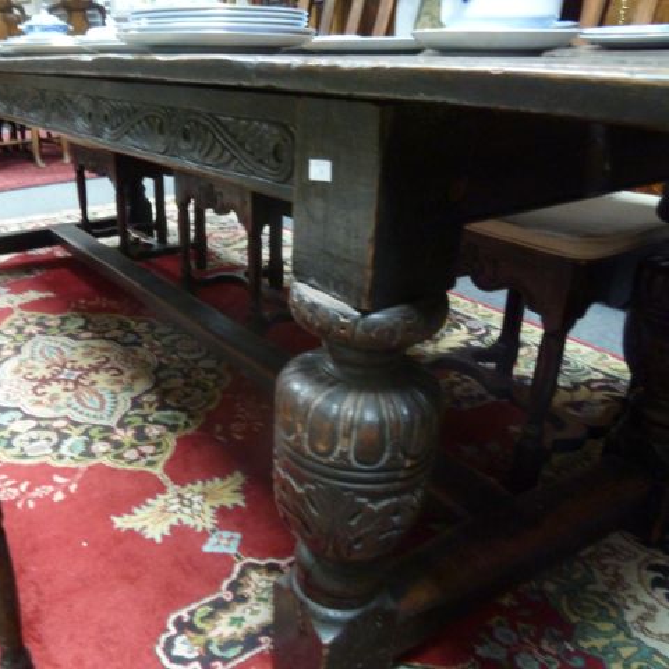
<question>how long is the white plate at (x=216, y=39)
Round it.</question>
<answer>About 31 cm.</answer>
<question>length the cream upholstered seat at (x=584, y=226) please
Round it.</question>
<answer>About 40 cm.</answer>
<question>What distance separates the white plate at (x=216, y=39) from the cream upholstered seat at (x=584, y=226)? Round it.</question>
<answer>About 84 cm.</answer>
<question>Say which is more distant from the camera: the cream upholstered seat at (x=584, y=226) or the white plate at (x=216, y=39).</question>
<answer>The cream upholstered seat.</answer>
